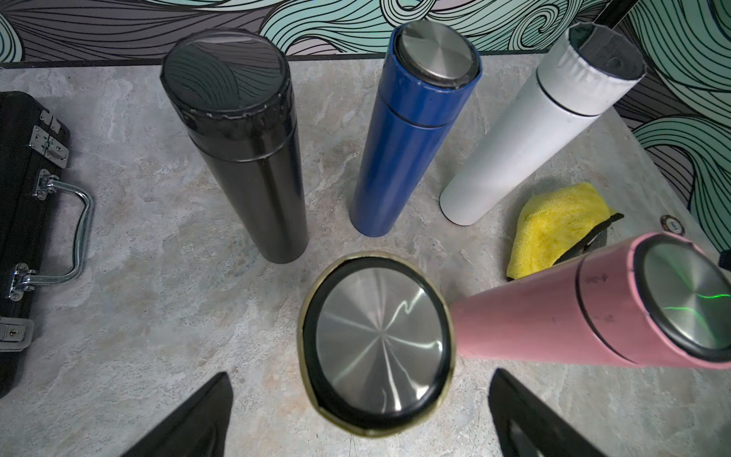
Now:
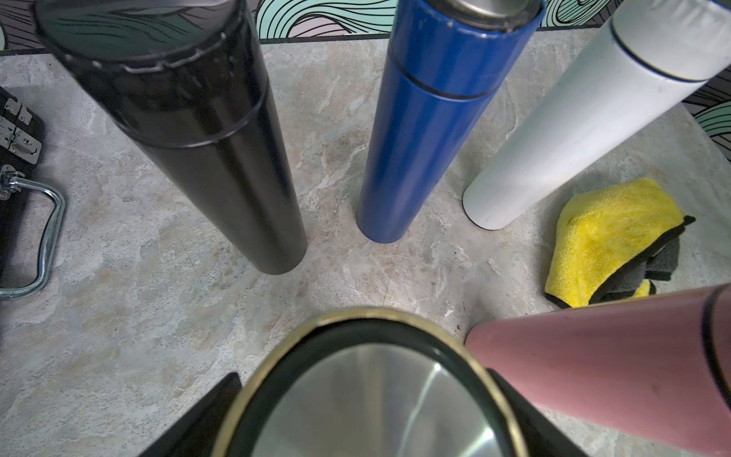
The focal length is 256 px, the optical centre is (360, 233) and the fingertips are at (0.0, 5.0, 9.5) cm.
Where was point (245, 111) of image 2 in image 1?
[282, 140]
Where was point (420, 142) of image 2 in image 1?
[402, 156]
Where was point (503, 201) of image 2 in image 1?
[471, 201]
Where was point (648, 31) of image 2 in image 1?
[557, 81]
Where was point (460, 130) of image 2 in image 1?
[430, 149]
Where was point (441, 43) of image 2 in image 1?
[413, 93]
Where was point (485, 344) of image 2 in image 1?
[458, 315]
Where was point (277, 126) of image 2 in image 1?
[298, 145]
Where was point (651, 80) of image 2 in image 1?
[562, 114]
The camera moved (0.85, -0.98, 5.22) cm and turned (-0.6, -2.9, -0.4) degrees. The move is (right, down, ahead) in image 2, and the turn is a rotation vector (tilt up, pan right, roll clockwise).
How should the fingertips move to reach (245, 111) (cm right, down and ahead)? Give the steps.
Same point in image 1: (282, 140)
Lens distortion: small
With the camera's turn undone = (282, 140) rotated by (0.6, 2.9, 0.4) degrees = (296, 138)
Parallax in x = 296 - 245 = 51 px
Pixels from centre = 296 - 360 = -64 px
Depth = (focal length × move right - pixels from centre × move ahead) / parallax = (256 × 0.85 - (-64) × 5.22) / 51 = (217.6 - (-334.08)) / 51 = 551.68 / 51 = 10.8 cm
Right of the camera ≈ -4.9 cm
Down from the camera ≈ -4.8 cm
Offset = (right, down, depth) - fingertips = (-4.9, -4.8, 10.8) - (0.0, 5.0, 9.5) = (-4.9, -9.8, 1.3) cm
Is that point where the fingertips would close? no
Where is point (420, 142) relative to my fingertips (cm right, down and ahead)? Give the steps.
Same point in image 1: (402, 156)
Lens distortion: small
With the camera's turn undone = (402, 156) rotated by (0.6, 2.9, 0.4) degrees = (416, 153)
Parallax in y = 153 - 142 = 11 px
Pixels from centre = 153 - 233 = -80 px
Depth = (focal length × move down - pixels from centre × move ahead) / parallax = (256 × (-0.98) - (-80) × 5.22) / 11 = (-250.88 - (-417.6)) / 11 = 166.72 / 11 = 15.2 cm
Right of the camera ≈ 3.6 cm
Down from the camera ≈ -5.0 cm
Offset = (right, down, depth) - fingertips = (3.6, -5.0, 15.2) - (0.0, 5.0, 9.5) = (3.6, -10.0, 5.7) cm
Is that point where the fingertips would close? no
